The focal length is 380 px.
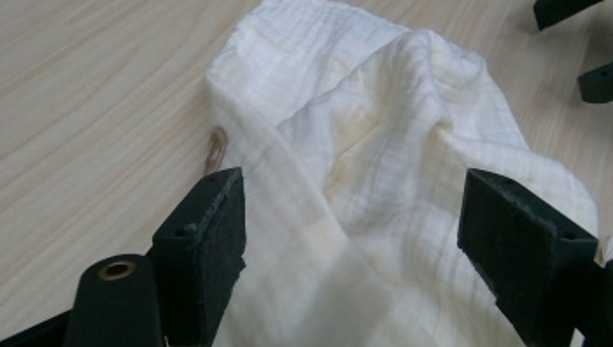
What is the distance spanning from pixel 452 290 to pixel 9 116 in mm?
226

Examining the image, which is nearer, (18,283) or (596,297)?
(596,297)

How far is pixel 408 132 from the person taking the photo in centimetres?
16.4

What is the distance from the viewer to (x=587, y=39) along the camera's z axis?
26.8cm

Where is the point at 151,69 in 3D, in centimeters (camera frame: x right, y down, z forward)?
(-8.9, -6.0, 22.2)

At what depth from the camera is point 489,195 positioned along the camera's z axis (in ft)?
0.285

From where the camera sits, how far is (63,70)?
0.216 metres

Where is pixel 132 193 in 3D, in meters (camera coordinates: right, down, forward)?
(-0.081, 0.009, 0.180)

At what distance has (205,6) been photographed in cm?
25.5

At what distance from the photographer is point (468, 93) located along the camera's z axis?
210mm

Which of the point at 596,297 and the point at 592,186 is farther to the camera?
the point at 592,186

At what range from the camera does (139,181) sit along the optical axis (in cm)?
18.4

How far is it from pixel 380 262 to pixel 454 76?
0.110 metres

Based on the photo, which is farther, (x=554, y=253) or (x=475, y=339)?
(x=475, y=339)

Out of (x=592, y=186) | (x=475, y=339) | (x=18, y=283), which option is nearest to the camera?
(x=475, y=339)

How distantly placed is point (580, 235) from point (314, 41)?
0.678 ft

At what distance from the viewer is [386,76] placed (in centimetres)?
18.2

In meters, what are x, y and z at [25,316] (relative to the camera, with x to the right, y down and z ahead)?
(-0.108, 0.055, 0.150)

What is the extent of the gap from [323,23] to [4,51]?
18.8 centimetres

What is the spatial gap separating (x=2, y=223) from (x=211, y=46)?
0.140 meters

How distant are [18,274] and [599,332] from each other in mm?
193

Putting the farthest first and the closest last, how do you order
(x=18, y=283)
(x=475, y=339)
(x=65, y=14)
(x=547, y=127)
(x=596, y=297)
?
(x=65, y=14) → (x=547, y=127) → (x=18, y=283) → (x=475, y=339) → (x=596, y=297)

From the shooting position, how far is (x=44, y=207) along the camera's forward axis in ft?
0.570
